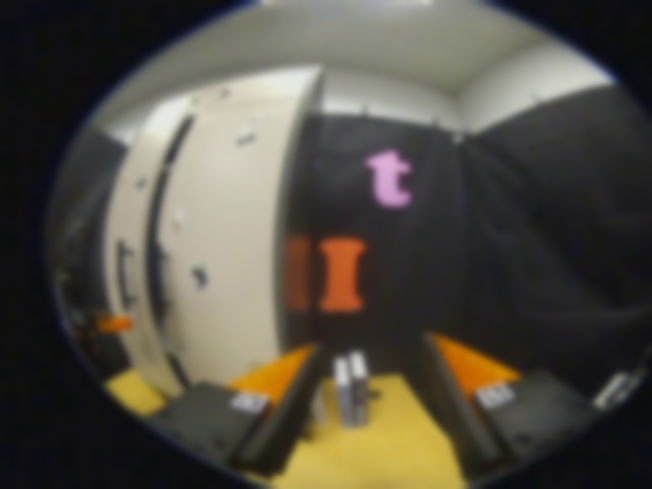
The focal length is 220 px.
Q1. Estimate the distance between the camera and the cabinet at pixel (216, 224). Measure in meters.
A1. 0.32 meters

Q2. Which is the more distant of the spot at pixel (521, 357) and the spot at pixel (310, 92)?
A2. the spot at pixel (521, 357)

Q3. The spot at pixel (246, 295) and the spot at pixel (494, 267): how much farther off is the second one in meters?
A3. 0.32 meters

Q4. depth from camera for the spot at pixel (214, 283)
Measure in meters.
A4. 0.32 meters

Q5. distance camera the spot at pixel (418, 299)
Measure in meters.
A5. 0.75 meters

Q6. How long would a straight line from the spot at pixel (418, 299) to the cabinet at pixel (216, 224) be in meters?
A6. 0.73 meters

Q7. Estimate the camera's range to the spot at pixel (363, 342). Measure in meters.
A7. 0.74 meters

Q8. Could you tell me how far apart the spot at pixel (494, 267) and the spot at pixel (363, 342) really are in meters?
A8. 0.61 meters

